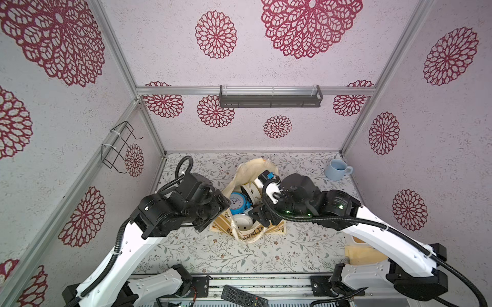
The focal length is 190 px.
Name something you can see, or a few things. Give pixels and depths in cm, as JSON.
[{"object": "black remote control", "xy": [229, 293], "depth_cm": 72.3}]
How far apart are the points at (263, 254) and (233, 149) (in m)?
0.68
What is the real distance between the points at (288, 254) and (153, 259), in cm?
58.8
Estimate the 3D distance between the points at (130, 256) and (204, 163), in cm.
83.1
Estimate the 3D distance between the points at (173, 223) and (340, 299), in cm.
58.3
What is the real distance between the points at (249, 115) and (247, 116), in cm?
1.1
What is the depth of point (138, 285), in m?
0.50
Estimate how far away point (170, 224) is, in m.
0.39
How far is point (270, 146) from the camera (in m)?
1.26
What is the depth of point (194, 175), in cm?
43.6
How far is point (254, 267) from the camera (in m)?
0.80
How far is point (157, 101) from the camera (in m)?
1.00
